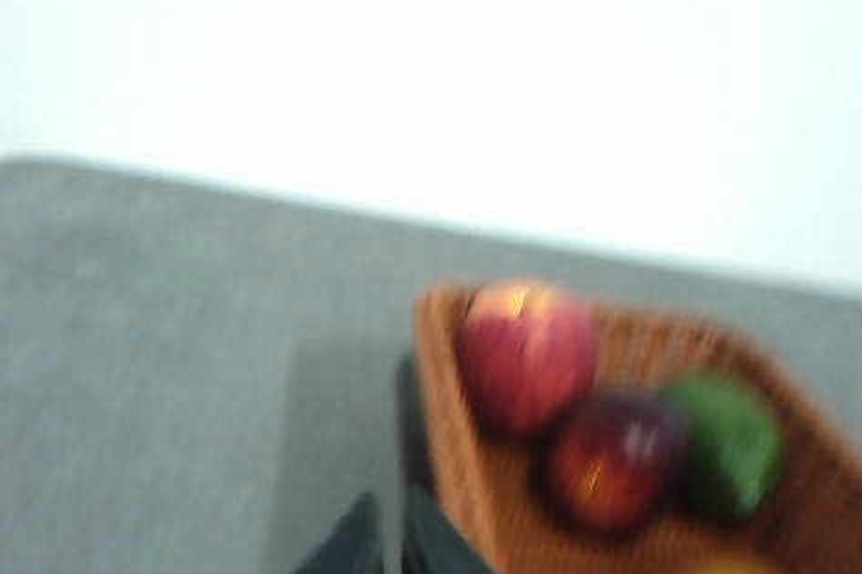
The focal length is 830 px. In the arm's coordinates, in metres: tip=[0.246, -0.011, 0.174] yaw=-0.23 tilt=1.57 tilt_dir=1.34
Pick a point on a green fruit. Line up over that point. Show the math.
Green fruit: pixel (736, 442)
Spot straight below the gripper: below the picture
Offset right in the picture ≈ 0.166 m
Offset up in the picture ≈ 0.222 m
Picture right, in the arm's axes = (cos(yaw), sin(yaw)) = (cos(-0.23), sin(-0.23)) = (0.974, -0.228)
Picture up, in the arm's axes = (-sin(yaw), cos(yaw)) = (0.228, 0.974)
Move = offset right * picture right + offset up * picture up = 0.166 * (0.974, -0.228) + 0.222 * (0.228, 0.974) = (0.212, 0.178) m
Target = tip + move = (0.246, -0.011) + (0.212, 0.178) = (0.458, 0.167) m
Distance to move = sqrt(0.212^2 + 0.178^2) = 0.277 m
Lined up already (within 0.02 m)? 0.277 >= 0.02, so no
